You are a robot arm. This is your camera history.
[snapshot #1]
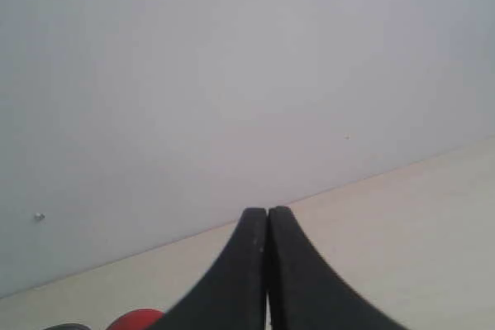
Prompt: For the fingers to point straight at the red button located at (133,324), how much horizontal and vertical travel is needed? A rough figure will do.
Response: Jog 13 cm to the left and 26 cm down.

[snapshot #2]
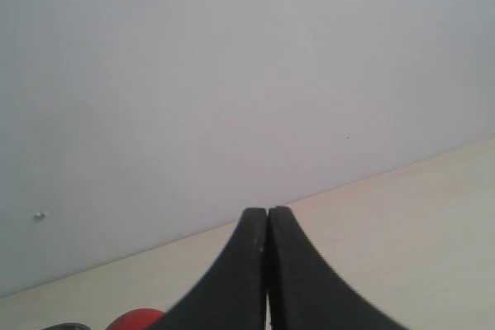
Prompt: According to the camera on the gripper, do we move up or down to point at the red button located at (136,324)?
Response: Down, in the camera frame.

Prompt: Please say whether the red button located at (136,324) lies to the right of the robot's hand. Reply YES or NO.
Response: NO

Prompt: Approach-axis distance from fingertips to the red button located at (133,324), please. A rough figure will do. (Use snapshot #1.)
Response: About 21 cm, forward only.

